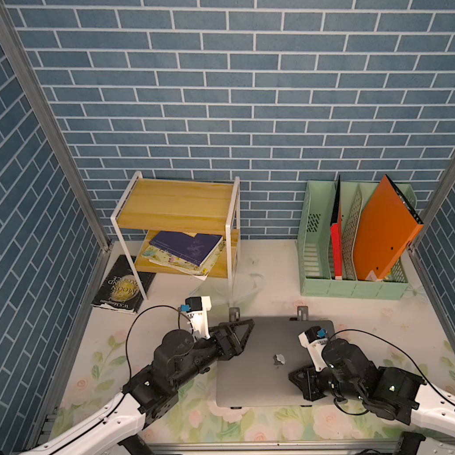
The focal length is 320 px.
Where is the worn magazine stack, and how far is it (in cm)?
(151, 253), 96.5 cm
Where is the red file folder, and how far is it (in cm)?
(336, 222), 86.4 cm
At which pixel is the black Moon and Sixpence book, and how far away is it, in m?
(120, 288), 1.073 m
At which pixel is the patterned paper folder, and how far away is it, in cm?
(356, 205), 106.6 cm
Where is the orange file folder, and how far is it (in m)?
(397, 227), 0.878 m
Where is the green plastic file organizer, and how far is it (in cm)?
(356, 240), 104.9 cm
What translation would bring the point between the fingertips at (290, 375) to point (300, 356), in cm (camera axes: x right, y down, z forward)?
3.7, -2.0, 8.3
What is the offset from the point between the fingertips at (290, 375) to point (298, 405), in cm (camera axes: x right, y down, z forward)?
3.1, 10.5, 7.5
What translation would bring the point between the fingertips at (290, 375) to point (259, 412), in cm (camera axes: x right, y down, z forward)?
-7.2, 12.0, 6.8
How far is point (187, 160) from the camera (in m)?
1.005
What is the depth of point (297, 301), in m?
1.072
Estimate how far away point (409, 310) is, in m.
1.057
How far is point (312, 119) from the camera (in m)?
0.911
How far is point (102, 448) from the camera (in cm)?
50.2
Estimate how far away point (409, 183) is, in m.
1.052
